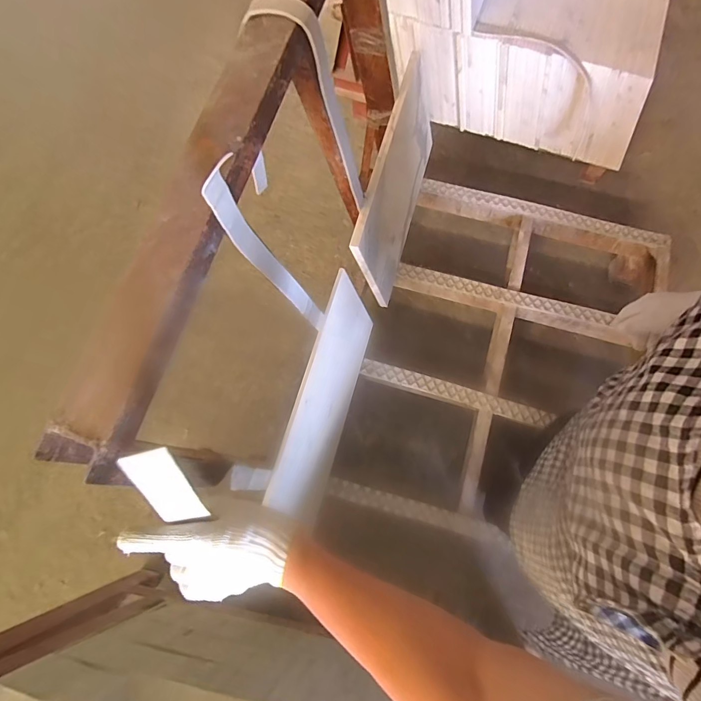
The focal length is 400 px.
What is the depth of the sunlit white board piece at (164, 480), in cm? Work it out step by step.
Edges: (117, 460), (210, 518)
Physical size: about 9.4 cm
Size in pixels = sqrt((210 - 117)^2 + (518 - 460)^2) = 110 px
Distance = focal length * physical size / size in pixels = 400 * 9.4 / 110 = 34.2 cm
